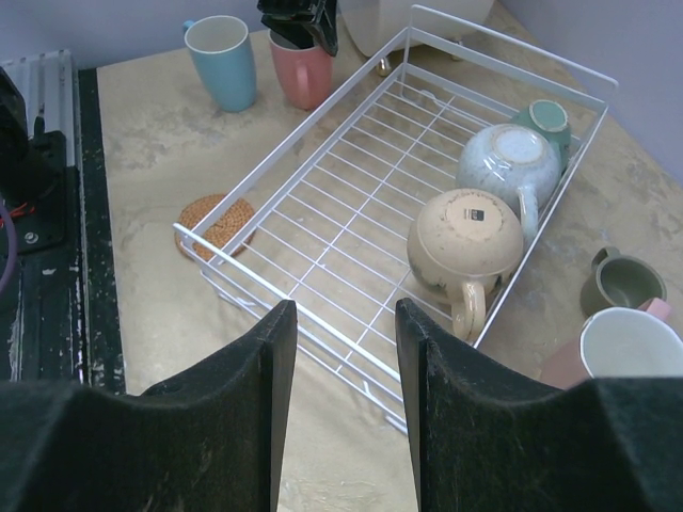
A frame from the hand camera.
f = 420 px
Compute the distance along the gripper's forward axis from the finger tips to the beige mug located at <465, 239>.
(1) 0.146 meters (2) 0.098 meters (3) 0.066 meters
(1)
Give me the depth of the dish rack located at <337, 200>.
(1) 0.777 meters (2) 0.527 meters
(2)
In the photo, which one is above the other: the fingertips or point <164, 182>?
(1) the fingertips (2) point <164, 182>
(2)
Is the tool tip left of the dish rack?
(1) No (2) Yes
(1)
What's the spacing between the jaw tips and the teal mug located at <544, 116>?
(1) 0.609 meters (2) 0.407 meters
(2)
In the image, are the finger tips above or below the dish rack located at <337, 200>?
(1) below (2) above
(1)
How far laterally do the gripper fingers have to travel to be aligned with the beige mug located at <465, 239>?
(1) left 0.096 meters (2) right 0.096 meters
(2)
